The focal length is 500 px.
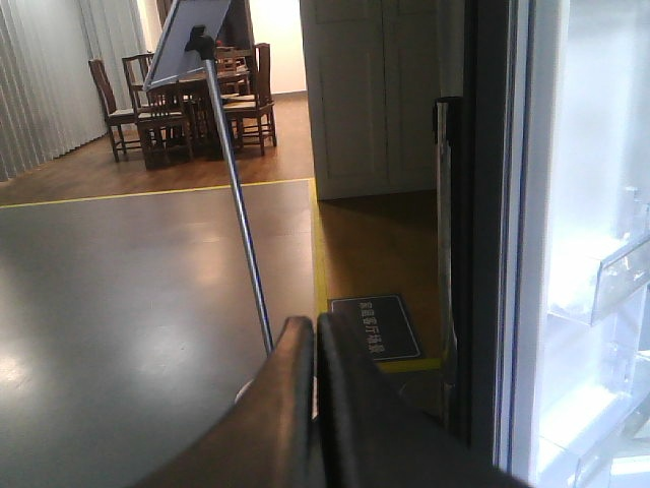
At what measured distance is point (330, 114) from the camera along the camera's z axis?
3162 mm

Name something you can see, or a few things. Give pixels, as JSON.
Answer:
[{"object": "table", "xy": [200, 77]}]

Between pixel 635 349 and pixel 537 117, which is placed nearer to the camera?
pixel 537 117

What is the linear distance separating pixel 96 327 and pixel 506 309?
1892 mm

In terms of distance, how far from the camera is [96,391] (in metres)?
1.69

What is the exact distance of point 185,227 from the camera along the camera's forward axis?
3162 millimetres

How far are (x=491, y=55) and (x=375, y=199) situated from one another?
2762 mm

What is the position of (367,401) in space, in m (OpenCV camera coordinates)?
(0.009, 0.028, 0.080)

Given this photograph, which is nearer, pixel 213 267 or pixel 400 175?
pixel 213 267

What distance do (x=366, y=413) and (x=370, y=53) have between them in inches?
123.58

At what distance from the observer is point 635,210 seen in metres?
0.74

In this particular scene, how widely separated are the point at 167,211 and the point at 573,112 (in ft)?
10.38

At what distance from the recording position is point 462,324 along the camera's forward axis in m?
0.68

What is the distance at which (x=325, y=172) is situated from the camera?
3312mm

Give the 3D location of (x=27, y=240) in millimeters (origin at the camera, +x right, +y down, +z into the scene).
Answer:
(-1806, 121, 3217)

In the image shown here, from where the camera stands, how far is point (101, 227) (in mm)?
3334

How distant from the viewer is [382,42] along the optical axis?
3007mm

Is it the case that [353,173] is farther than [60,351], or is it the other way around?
[353,173]
